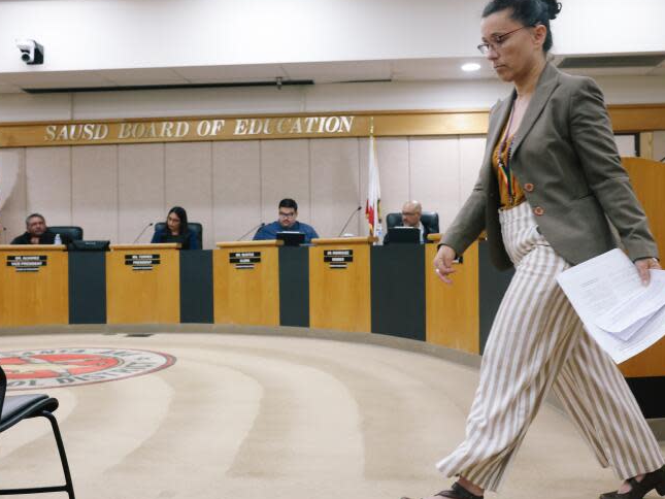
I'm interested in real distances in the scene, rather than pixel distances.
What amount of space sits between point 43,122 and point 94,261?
305cm

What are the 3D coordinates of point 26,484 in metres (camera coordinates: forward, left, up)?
(2.14, 0.97, -0.75)

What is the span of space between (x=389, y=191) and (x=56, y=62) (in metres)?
4.28

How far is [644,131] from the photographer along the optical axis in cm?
843

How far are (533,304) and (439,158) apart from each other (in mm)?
7364

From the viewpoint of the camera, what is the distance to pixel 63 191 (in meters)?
9.14

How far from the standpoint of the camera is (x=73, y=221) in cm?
915

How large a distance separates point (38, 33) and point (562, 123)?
765 centimetres

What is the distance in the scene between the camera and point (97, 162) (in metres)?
9.09

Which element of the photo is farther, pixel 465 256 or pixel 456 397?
pixel 465 256

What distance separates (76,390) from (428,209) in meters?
5.88

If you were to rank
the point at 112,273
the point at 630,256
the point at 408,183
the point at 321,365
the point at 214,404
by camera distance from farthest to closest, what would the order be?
the point at 408,183
the point at 112,273
the point at 321,365
the point at 214,404
the point at 630,256

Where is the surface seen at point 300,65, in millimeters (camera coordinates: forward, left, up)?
(7705, 364, 2113)

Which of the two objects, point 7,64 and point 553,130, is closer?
point 553,130

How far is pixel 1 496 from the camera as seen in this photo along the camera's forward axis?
2.05 metres

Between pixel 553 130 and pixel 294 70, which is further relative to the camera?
pixel 294 70

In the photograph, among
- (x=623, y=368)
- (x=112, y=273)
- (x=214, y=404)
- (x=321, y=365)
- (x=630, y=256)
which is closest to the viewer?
(x=630, y=256)

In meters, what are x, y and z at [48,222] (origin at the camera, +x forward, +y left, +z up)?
(9.20, 3.85, 0.37)

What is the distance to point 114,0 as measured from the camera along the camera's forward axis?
7.70 metres

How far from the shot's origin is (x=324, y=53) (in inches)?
295

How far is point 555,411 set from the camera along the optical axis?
3.13m

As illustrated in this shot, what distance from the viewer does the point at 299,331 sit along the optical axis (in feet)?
20.8

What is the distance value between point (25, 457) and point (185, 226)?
522 cm
